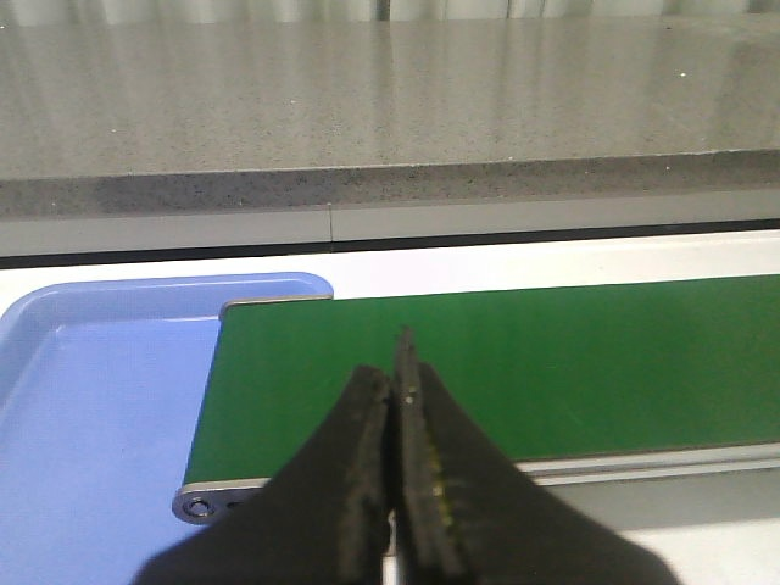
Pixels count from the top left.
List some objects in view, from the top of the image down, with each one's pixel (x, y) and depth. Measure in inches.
1. green board: [620, 368], 14.6 in
2. blue plastic tray: [102, 383], 17.9 in

